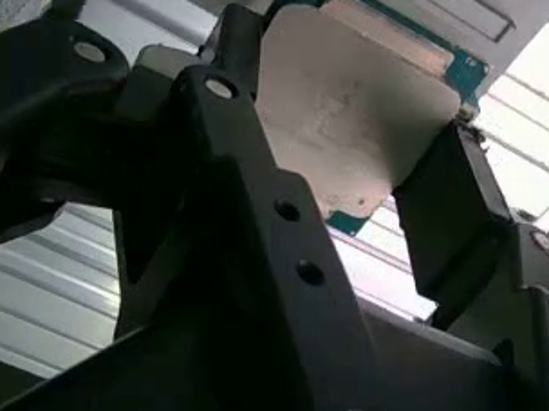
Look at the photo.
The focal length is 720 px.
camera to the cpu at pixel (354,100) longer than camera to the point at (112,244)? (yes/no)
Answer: no
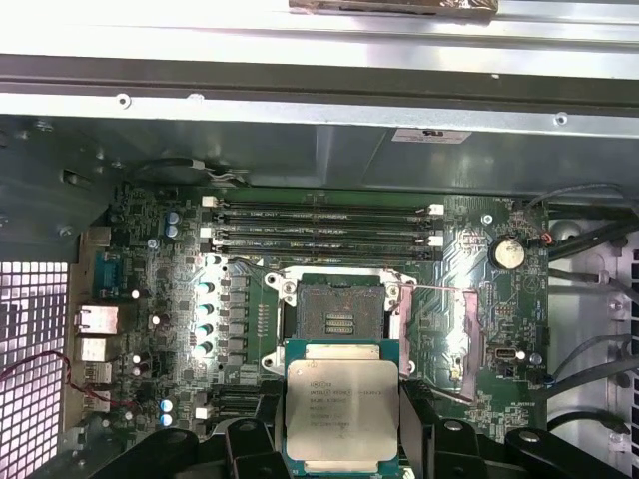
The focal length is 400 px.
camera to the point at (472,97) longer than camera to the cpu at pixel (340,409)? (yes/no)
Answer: no
